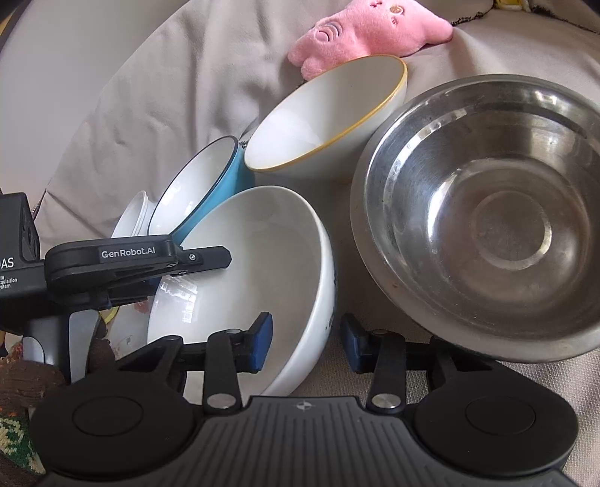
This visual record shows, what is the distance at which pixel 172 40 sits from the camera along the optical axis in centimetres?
31.9

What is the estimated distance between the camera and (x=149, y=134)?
40.8 centimetres

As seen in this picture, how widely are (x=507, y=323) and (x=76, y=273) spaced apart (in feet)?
0.72

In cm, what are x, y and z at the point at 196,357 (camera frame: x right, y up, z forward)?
(-3.5, -3.4, 8.3)

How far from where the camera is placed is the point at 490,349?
0.230ft

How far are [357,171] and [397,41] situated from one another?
296 mm

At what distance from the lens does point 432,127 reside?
14.6 cm

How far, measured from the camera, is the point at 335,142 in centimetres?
15.1

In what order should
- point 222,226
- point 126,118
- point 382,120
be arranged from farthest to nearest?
point 126,118 → point 222,226 → point 382,120

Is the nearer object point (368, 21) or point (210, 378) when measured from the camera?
point (210, 378)

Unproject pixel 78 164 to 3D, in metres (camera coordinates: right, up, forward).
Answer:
(-0.449, 0.177, 0.401)

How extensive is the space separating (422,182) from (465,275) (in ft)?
0.20

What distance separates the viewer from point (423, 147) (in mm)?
150

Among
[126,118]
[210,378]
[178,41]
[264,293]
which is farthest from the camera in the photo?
[126,118]

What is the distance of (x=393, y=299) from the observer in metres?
0.10

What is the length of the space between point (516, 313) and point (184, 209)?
33.0 centimetres

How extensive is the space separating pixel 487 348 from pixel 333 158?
0.13m

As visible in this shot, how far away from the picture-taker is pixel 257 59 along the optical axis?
36.3 centimetres

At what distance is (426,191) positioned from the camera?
0.16 m

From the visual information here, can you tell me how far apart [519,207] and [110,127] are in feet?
1.89

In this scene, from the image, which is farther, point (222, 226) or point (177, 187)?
point (177, 187)

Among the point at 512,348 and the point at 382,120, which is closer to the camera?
the point at 512,348

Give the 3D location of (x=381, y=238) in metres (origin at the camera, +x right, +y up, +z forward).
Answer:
(0.035, 0.007, 0.124)
